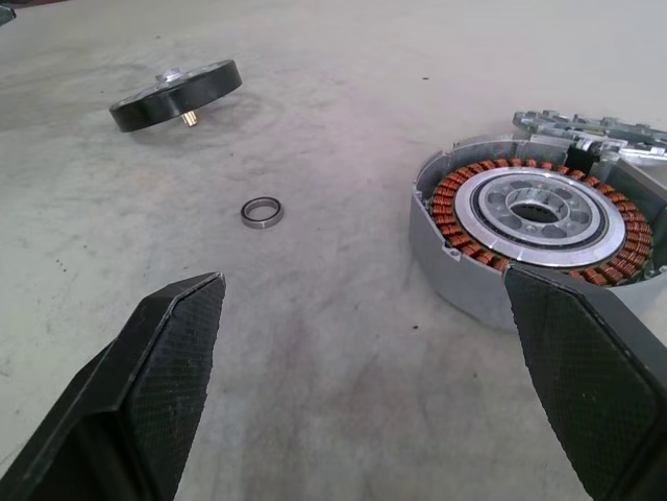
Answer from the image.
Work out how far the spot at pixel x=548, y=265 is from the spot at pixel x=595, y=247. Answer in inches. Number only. 0.8
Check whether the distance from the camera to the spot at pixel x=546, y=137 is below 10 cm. No.
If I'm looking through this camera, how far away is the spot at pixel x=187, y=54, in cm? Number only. 40.9
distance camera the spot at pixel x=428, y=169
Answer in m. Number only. 0.180
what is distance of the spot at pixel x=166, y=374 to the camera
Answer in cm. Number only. 6.8
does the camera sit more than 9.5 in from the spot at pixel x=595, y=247 No.
